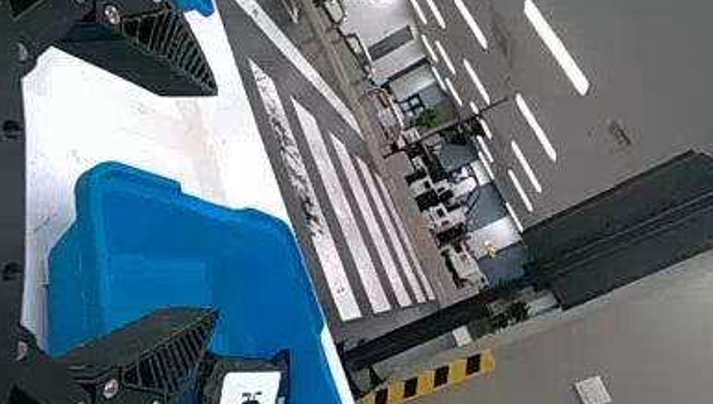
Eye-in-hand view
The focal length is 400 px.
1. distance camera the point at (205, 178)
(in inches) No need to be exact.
19 inches.
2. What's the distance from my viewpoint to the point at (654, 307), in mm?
1931 millimeters.
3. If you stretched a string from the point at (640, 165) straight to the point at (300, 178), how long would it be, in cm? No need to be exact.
326 centimeters.
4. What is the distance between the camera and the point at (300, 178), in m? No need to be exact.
3.11 meters.
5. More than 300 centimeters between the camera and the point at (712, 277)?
No.
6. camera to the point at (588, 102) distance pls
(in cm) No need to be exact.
427 centimeters.
